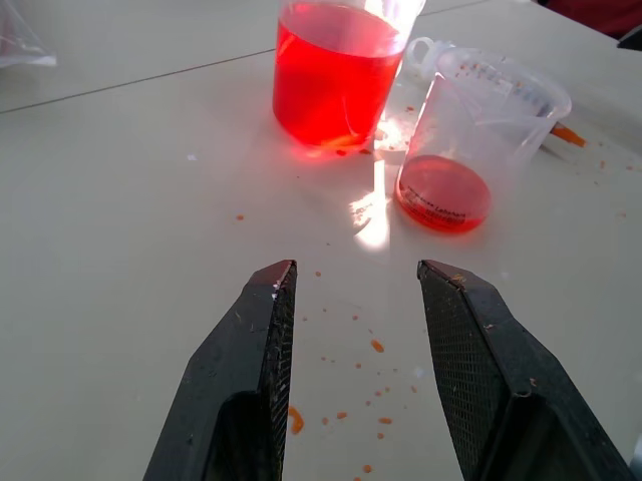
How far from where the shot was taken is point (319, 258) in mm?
226

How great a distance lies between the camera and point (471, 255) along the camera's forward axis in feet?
0.83

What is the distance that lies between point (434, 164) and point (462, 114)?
3.2cm

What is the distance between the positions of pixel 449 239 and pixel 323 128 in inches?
4.56

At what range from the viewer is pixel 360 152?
30.1cm

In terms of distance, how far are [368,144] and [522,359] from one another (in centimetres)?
26.3

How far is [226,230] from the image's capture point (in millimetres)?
225

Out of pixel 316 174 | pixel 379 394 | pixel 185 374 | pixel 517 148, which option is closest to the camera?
pixel 185 374

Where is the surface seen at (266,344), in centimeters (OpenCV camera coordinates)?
(-0.9, 1.8, 6.7)

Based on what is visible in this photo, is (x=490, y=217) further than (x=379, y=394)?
Yes

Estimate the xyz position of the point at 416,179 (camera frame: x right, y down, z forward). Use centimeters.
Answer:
(6.0, -3.8, 24.8)

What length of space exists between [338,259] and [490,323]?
0.16m

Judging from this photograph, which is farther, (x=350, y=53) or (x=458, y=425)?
(x=350, y=53)

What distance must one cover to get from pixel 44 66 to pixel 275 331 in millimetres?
328

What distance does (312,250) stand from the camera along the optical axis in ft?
0.75

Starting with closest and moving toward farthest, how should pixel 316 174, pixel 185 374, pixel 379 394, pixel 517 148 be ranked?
pixel 185 374, pixel 379 394, pixel 517 148, pixel 316 174

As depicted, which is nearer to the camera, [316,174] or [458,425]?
[458,425]

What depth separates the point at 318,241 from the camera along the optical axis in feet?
0.77

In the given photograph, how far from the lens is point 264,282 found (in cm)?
8.4

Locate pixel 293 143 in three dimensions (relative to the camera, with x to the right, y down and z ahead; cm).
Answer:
(-2.1, -7.1, 29.3)

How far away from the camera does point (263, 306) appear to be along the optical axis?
2.96 inches

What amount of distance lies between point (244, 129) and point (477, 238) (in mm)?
183

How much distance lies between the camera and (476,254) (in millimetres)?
256
